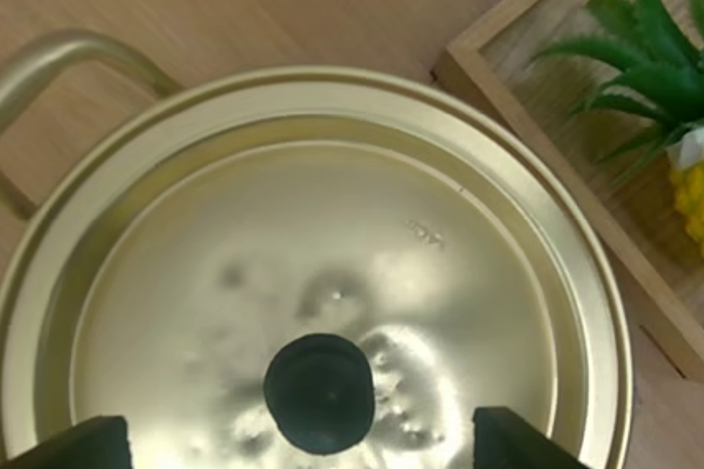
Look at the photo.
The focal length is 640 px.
Comparing the black knob near (319, 392) and the lid near (170, 317), the smaller distance from the camera belongs to the black knob.
The estimated width of the black knob near (319, 392) is 2.5 cm.
